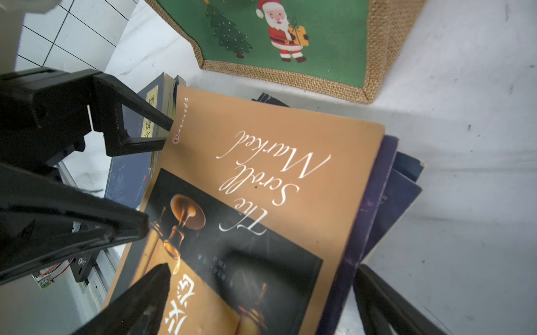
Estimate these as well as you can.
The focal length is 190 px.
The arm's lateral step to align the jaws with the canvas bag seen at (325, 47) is 5cm right.
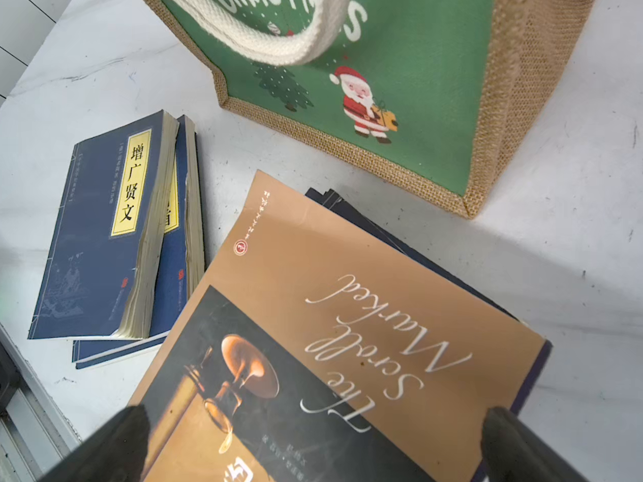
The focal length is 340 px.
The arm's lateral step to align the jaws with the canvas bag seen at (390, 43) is 3cm right.
